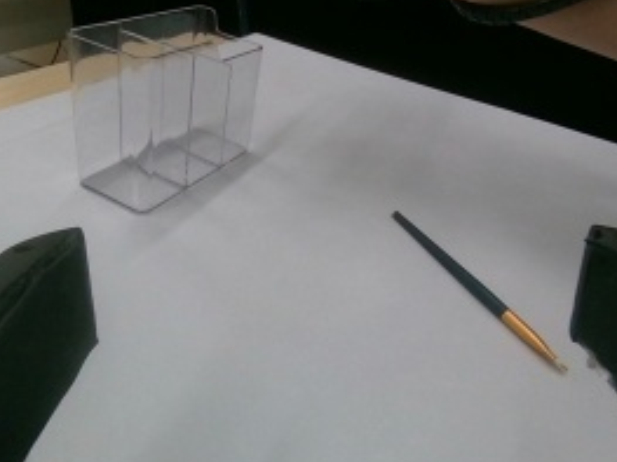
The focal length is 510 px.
**Can you tell me whether the spot at (463, 446) or the spot at (519, 378) is closer to the camera?**
the spot at (463, 446)

**Is the spot at (52, 45) in excess of 69 cm from the lens?**
yes

**Relative to the camera, is the spot at (613, 38) nearer than the spot at (482, 420)?**
no

**So how far away from us is the spot at (207, 315) in this picture? Report lengths in cm.**
~26.0 cm

**Please report the distance between the lens and the spot at (57, 10). Report lengths in cm.**
~167.0 cm

